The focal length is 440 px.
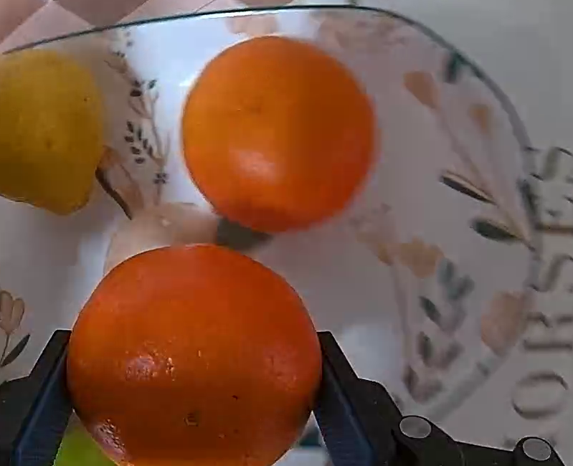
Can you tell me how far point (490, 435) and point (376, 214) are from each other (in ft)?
0.352

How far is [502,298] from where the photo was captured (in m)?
0.143

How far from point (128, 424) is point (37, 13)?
23.4 centimetres

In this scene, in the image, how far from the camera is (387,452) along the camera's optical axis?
75 millimetres

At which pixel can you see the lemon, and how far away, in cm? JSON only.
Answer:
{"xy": [29, 129], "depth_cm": 12.9}

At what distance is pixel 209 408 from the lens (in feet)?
0.290

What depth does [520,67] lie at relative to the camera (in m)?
0.176

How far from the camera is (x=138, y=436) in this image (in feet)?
0.291

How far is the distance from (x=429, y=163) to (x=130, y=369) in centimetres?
13.0

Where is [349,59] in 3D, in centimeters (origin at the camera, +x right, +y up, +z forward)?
(2.7, 6.8, 16.6)

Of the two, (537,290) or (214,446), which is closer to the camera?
(214,446)

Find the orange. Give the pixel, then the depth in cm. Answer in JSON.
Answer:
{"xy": [277, 133], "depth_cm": 12.3}

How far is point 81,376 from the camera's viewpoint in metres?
0.090

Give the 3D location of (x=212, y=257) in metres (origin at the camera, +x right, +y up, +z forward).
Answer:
(-0.017, -0.006, 0.103)

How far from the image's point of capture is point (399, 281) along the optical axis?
16.3 centimetres

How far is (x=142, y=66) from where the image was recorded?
17.4 centimetres

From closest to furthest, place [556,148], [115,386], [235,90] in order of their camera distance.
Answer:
[115,386]
[235,90]
[556,148]

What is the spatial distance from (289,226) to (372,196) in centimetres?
4.4

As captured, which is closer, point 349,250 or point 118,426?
point 118,426
